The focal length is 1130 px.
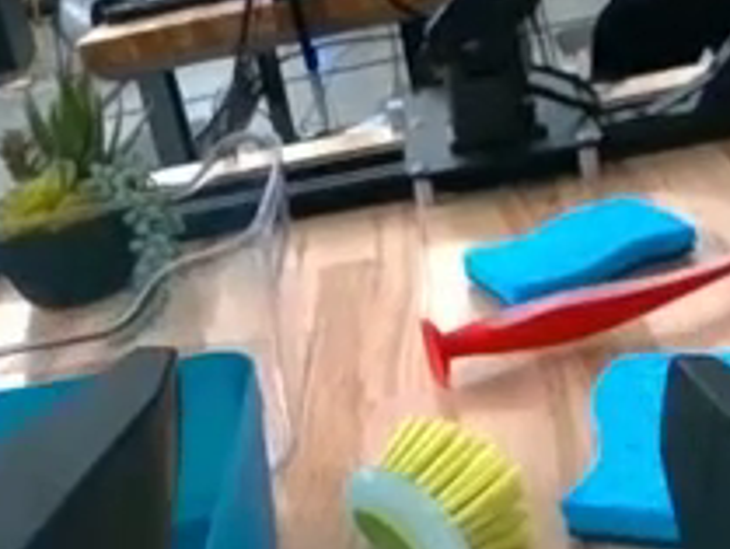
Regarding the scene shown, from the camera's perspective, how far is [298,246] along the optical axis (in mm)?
747

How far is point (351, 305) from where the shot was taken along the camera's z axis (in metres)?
0.642

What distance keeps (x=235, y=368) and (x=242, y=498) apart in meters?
0.065

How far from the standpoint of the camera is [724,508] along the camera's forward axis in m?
0.095

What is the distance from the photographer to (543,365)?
20.87 inches

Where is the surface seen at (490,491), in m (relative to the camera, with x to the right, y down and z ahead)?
(0.043, 0.074, 0.394)

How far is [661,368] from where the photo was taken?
47.3cm

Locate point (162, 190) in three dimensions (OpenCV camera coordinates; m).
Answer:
(-0.132, -0.055, 0.734)

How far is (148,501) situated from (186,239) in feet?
2.170

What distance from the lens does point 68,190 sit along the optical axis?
693mm

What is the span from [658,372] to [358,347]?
0.171m

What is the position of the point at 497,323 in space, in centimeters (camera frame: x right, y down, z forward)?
(6.1, 2.2, 53.1)

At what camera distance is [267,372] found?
530 mm

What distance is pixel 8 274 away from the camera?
70.3cm

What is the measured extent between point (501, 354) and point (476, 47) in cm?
26.9

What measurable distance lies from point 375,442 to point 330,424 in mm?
31

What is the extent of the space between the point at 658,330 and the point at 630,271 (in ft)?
0.231

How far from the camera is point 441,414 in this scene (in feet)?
1.671
